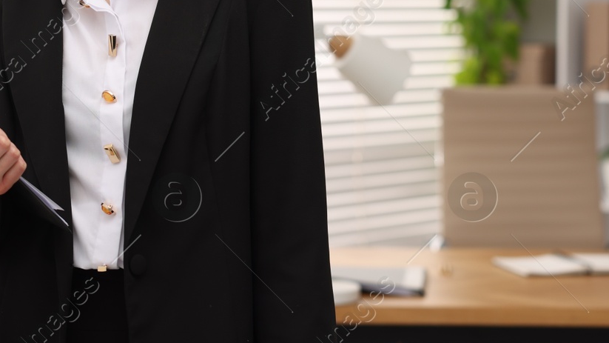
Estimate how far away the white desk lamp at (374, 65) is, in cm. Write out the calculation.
Edges: (335, 63), (411, 63)
True size ~ 18.0 cm
Size in pixels = 411 - 335 = 76 px
Focal length ~ 1100 px
Distance = focal length * true size / size in pixels = 1100 * 18.0 / 76 = 260.5 cm
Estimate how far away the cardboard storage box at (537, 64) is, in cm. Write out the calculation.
Edges: (534, 42), (534, 85)
True size ~ 18.4 cm
Size in pixels = 85 - 42 = 43 px
Distance = focal length * true size / size in pixels = 1100 * 18.4 / 43 = 470.7 cm
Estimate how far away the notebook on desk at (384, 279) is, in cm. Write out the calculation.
Edges: (332, 277), (425, 277)
True size ~ 22.4 cm
Size in pixels = 425 - 332 = 93 px
Distance = focal length * true size / size in pixels = 1100 * 22.4 / 93 = 264.9 cm
